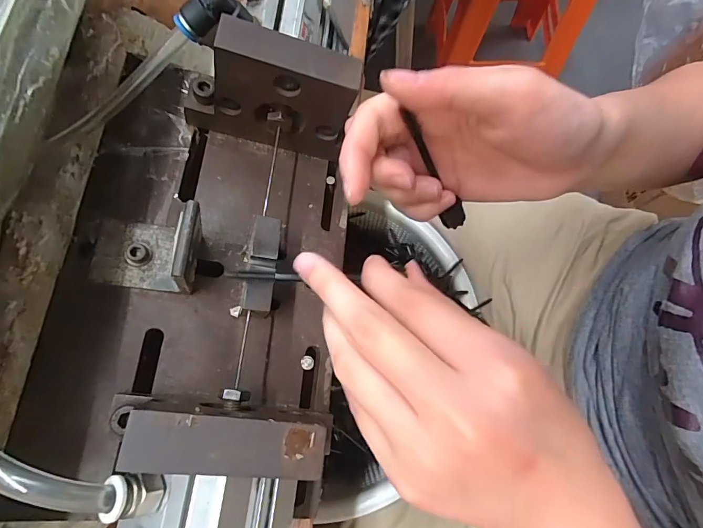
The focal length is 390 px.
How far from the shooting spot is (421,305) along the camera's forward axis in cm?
14.5

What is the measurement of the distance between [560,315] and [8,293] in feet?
1.41

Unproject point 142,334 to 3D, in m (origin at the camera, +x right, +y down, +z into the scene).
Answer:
(-0.108, 0.037, 0.201)

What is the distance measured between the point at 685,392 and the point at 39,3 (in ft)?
1.14

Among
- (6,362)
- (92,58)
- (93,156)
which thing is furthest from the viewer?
(92,58)

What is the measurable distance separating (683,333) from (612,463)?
0.15 meters

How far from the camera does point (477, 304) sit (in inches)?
16.80

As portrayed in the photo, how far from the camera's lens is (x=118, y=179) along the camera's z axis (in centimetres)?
22.1

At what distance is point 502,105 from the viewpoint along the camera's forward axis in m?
0.16

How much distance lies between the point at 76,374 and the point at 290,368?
0.344ft

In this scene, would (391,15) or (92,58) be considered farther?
(391,15)

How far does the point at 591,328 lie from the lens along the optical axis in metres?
0.34

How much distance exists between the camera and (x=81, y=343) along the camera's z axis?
0.642 feet

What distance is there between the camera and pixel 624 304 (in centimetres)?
30.2

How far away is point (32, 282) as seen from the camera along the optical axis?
204mm

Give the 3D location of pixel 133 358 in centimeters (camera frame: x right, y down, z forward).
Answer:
(-11.0, 4.8, 19.7)

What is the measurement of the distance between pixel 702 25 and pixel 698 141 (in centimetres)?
70.6

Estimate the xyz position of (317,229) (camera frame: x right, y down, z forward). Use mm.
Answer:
(-21, -22, 245)

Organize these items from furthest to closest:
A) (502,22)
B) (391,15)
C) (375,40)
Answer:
(502,22), (375,40), (391,15)

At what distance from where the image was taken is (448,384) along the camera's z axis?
0.13 metres

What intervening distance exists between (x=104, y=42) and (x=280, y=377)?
23.8 centimetres

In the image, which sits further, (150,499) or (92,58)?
(92,58)

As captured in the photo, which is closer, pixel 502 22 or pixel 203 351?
pixel 203 351
